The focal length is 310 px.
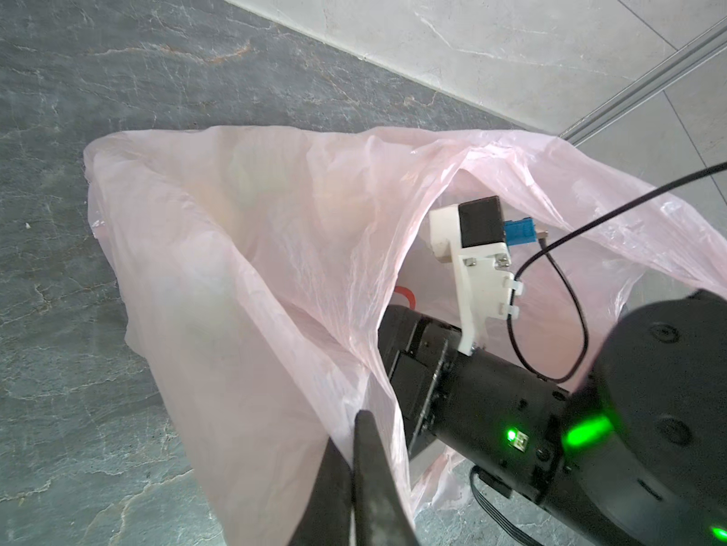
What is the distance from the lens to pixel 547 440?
14.8cm

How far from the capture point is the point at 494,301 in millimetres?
185

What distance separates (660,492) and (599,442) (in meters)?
0.016

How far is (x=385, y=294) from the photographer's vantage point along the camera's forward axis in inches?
5.15

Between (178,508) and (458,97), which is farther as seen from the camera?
(458,97)

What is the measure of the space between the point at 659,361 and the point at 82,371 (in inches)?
13.16

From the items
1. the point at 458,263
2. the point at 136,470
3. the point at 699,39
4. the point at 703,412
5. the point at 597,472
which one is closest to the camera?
the point at 703,412

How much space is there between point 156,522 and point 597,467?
11.07 inches

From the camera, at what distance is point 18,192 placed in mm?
240

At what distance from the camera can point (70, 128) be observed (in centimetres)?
27.0

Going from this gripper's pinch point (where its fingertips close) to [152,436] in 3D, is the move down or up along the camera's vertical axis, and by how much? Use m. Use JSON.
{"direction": "down", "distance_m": 0.072}

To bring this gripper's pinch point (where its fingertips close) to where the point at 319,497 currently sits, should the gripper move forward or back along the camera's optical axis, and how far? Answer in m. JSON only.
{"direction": "back", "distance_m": 0.029}

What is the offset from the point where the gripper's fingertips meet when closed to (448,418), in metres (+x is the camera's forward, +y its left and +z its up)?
(0.074, -0.049, -0.027)

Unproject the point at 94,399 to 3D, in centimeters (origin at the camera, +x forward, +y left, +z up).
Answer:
(22.9, 20.3, -8.9)

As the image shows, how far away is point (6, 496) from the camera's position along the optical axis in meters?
0.197

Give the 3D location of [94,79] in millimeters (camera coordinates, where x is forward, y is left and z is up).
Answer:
(292, 273, 183)

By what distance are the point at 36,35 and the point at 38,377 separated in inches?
12.03

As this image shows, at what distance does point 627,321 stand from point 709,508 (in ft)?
0.149

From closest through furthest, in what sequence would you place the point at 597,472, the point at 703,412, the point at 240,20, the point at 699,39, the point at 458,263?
the point at 703,412 → the point at 597,472 → the point at 458,263 → the point at 240,20 → the point at 699,39

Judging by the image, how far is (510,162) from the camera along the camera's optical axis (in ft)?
0.597

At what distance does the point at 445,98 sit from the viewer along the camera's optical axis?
22.88 inches

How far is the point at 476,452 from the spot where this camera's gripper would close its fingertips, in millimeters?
100

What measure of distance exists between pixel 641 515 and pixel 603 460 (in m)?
0.020

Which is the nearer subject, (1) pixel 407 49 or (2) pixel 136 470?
(2) pixel 136 470

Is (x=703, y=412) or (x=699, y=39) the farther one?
(x=699, y=39)

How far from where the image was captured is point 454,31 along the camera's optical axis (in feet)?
1.675

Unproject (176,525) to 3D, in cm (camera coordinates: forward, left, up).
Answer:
(23.1, 14.0, -17.5)
